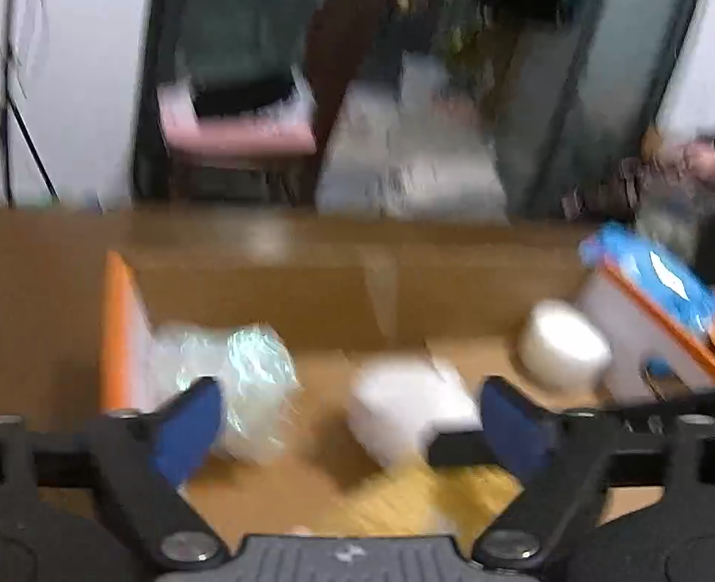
**Question:** how much further is pixel (x=464, y=367) than the cardboard box at (x=280, y=275) from the cam
**Answer:** 2.7 inches.

**Question:** What's the 3D distance the white foam cylinder at (x=569, y=354) to pixel (x=46, y=334)?
**Answer:** 12.6 inches.

**Question:** Say the depth of the blue tissue pack at (x=656, y=278).
**Answer:** 15.8 inches.

**Question:** What's the range from the camera to pixel (x=46, y=334)?
**Answer:** 11.0 inches.

**Question:** what is distance of pixel (x=373, y=291) to the camera
**Answer:** 12.2 inches.

